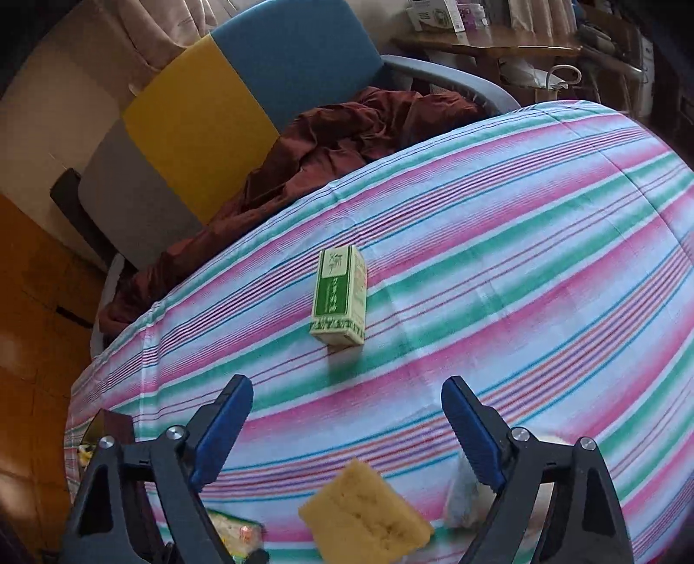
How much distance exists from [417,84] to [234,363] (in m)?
0.700

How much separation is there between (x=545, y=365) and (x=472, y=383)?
2.12 inches

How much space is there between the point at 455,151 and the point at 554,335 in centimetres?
22.1

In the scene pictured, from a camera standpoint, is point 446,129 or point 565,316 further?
point 446,129

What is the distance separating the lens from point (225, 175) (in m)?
0.698

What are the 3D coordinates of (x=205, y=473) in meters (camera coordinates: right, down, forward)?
(-0.043, 0.053, 0.061)

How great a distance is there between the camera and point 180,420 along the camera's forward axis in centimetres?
23.1

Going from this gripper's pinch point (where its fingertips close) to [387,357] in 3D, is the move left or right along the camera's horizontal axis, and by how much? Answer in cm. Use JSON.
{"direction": "right", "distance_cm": 2.9}

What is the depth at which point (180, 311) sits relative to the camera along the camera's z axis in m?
0.310

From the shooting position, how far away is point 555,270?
15.6 centimetres

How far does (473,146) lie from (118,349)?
0.664m

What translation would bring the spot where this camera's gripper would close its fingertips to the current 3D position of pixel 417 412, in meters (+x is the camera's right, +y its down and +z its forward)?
(0.046, 0.036, 0.029)

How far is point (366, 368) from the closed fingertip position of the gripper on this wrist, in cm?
6.0

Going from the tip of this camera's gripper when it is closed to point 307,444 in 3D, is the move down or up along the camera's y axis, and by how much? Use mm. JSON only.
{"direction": "down", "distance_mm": 69}

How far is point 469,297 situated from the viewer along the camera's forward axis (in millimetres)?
178

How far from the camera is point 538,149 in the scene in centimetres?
20.5

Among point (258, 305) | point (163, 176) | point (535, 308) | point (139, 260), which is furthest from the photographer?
point (139, 260)

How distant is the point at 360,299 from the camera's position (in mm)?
199

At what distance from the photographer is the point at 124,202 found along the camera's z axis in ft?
2.114

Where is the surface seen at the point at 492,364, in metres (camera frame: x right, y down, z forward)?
(0.097, 0.041, 0.152)

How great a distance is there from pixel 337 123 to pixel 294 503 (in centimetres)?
51.5

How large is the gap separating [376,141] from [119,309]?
0.656m

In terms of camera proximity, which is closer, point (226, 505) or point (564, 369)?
point (564, 369)

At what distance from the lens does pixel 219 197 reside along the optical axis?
0.744 meters

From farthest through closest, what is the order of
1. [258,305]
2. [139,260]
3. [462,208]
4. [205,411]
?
[139,260]
[258,305]
[462,208]
[205,411]

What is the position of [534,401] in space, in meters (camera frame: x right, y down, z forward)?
(0.121, 0.064, 0.129)

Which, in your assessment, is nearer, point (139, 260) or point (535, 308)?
point (535, 308)
